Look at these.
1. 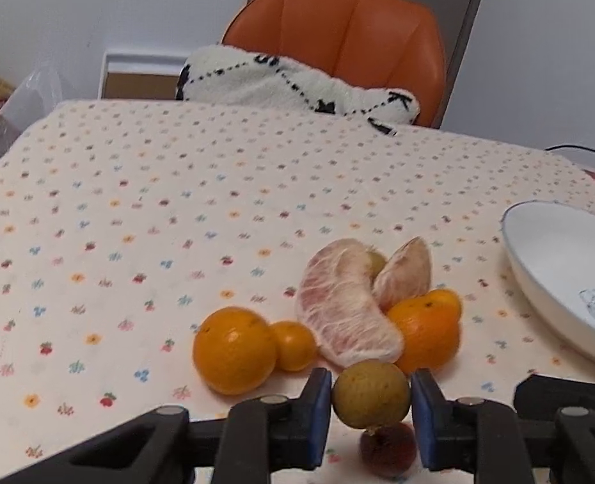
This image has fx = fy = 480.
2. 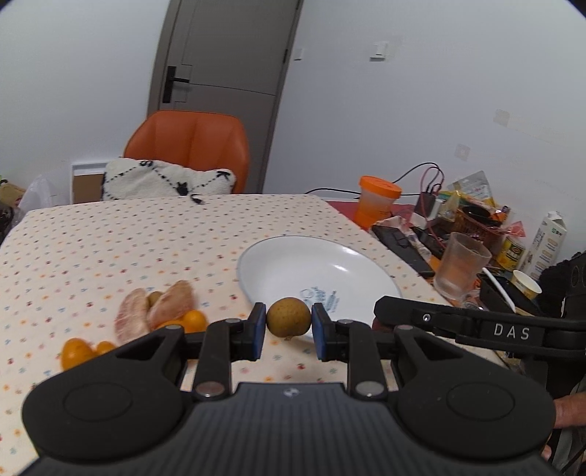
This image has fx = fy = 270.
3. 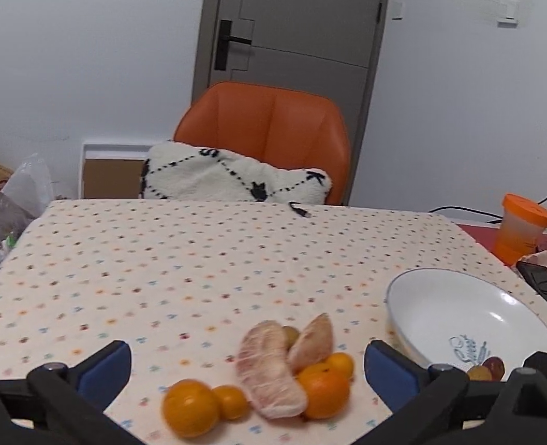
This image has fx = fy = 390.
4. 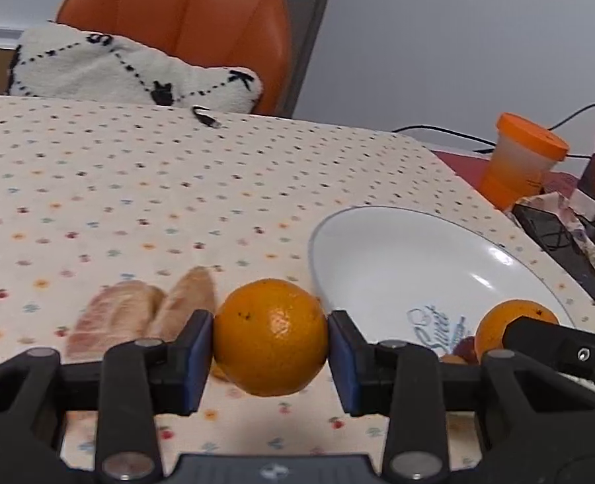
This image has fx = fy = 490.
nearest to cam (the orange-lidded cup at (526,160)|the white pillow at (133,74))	the orange-lidded cup
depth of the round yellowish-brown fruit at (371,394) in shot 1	135 mm
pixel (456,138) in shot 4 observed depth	1220 mm
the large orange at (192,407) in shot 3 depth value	208 mm
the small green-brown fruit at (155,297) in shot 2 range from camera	249 mm
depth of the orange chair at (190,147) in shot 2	914 mm
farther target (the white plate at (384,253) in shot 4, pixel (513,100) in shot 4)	pixel (513,100) in shot 4
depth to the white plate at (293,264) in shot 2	377 mm
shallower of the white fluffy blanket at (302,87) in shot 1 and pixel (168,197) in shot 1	pixel (168,197) in shot 1
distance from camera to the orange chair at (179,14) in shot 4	890 mm
